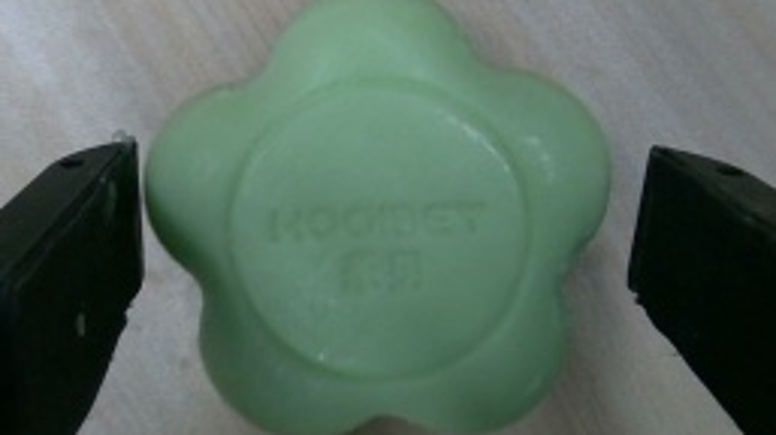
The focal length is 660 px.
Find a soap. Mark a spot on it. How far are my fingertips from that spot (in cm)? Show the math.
Where the fingertips would meet: at (373, 167), depth ≈ 11.2 cm
Soap: at (378, 182), depth ≈ 8.3 cm
Forward = object depth − fingertip depth = 8.3 − 11.2 = -2.9 cm
Right of the fingertips ≈ -0.2 cm
Down from the fingertips ≈ 0.0 cm
Total distance = √(forward² + right² + down²) = √((-2.9)² + (-0.2)² + 0.0²) = 2.9 cm
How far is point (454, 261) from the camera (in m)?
0.083
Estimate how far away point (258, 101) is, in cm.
8.7
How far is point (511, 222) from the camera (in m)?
0.083
